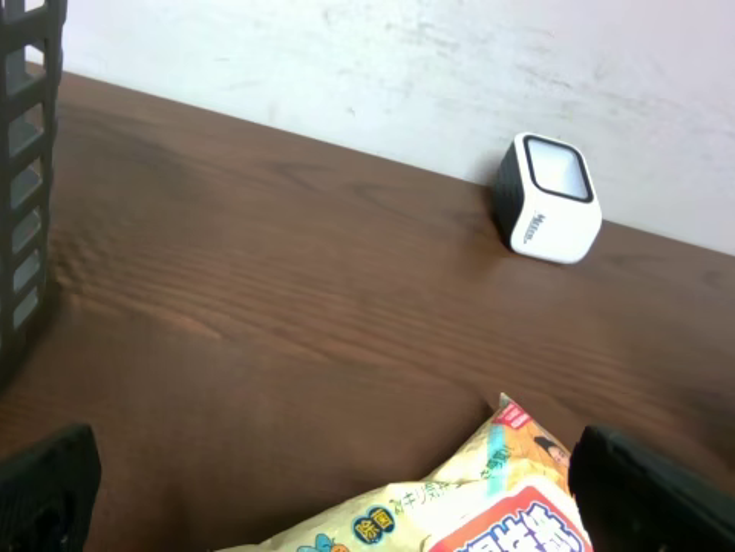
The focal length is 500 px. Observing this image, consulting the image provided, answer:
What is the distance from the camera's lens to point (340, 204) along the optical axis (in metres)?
0.476

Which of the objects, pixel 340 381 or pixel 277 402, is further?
pixel 340 381

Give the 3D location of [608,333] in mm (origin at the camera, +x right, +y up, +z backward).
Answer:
(212, -51, -454)

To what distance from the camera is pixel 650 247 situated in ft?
2.069

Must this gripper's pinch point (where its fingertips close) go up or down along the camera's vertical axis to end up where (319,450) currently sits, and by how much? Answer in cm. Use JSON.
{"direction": "down", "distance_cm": 6.0}

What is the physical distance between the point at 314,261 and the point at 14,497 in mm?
329

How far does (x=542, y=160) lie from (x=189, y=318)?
0.389 metres

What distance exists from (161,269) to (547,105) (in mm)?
451

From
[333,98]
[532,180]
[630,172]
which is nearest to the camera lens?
[532,180]

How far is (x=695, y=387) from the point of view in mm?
432

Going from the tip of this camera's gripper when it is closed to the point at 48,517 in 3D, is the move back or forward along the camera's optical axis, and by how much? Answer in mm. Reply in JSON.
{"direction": "back", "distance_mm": 18}

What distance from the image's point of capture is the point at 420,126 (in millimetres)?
572

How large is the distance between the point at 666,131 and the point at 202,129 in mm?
518

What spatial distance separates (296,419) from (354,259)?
0.169m

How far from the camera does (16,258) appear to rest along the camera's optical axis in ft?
0.636

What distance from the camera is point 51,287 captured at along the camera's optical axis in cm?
28.7

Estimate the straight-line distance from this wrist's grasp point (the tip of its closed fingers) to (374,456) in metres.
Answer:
0.193

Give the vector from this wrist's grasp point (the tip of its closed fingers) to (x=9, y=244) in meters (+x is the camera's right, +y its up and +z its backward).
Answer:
(-0.131, 0.046, -0.088)

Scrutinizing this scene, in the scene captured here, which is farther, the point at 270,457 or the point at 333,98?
the point at 333,98

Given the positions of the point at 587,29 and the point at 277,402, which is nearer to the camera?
the point at 277,402

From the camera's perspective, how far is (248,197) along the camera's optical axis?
0.435m

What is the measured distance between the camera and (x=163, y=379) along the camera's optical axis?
0.266 meters

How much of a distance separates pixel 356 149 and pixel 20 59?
45.0 centimetres

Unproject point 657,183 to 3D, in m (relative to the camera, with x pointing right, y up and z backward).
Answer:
(0.350, 0.112, -0.626)

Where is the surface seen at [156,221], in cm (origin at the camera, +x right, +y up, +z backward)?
(-16.1, 4.1, -36.9)

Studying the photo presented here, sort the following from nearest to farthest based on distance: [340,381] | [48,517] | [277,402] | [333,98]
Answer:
[48,517]
[277,402]
[340,381]
[333,98]

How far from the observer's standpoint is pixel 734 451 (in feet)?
1.257
